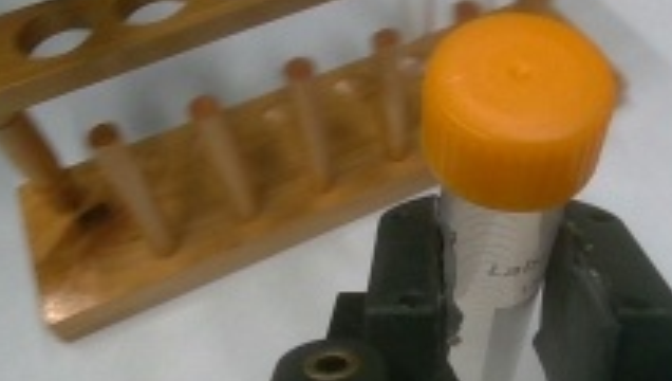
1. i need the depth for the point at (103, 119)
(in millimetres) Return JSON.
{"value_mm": 322}
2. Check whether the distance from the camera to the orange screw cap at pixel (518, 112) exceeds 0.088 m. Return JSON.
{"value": false}
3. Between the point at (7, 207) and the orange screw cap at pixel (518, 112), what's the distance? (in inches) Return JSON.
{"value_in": 11.1}
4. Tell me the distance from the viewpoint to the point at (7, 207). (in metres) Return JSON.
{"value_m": 0.297}
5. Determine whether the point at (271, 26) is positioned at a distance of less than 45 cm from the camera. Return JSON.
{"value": true}
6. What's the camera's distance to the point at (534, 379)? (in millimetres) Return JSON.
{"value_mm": 220}
